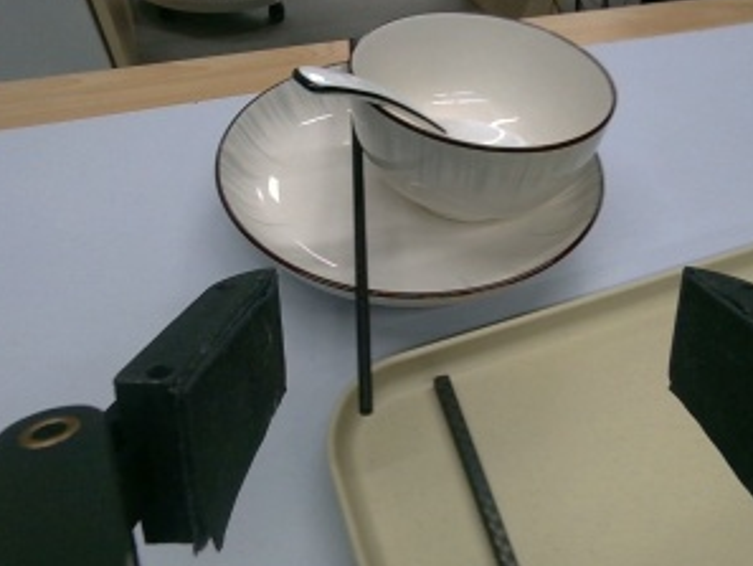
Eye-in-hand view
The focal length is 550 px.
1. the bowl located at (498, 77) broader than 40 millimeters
Yes
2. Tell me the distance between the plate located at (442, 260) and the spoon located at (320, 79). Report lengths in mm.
96 millimeters
